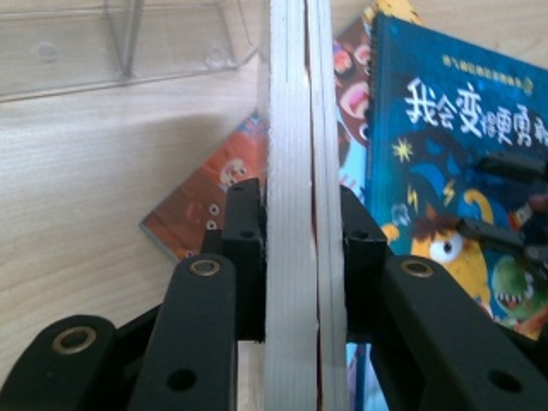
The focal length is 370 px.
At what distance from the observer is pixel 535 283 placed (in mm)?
328

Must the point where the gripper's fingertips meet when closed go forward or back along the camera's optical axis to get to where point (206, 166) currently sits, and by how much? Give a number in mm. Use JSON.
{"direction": "forward", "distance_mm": 110}

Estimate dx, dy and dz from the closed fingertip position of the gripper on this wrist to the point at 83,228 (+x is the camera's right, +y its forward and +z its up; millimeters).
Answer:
(-114, 98, -12)

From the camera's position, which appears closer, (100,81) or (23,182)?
(23,182)

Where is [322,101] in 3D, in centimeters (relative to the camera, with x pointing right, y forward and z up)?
(1.2, 9.3, 2.6)

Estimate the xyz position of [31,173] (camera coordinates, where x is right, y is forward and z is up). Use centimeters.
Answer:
(-13.7, 20.0, 1.8)

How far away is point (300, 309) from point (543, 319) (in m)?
0.345

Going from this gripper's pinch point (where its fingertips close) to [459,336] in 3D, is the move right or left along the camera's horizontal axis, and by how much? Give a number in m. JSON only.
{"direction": "right", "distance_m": 0.026}

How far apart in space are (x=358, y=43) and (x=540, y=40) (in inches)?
9.99

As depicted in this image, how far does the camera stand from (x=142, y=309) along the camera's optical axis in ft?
0.726

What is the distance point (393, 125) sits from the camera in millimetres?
275

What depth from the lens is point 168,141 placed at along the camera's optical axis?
234mm

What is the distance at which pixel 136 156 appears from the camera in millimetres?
225

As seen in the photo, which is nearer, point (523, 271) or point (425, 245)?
point (425, 245)

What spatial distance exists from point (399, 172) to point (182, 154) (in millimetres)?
155

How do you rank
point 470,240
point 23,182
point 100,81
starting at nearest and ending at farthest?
point 23,182 < point 100,81 < point 470,240

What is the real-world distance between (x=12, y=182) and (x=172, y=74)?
0.114 meters

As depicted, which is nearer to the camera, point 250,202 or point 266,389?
point 266,389

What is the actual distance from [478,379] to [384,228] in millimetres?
221

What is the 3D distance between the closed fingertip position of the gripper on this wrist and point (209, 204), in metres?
0.117

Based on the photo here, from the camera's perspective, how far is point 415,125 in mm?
283

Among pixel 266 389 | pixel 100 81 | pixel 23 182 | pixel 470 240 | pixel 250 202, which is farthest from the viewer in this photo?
pixel 470 240

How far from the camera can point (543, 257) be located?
0.258 metres

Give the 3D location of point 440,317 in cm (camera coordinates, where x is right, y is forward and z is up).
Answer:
(2.7, 6.2, -1.8)

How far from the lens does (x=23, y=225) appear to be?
0.646ft

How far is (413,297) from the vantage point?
6.8 cm

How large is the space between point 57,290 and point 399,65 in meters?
0.275
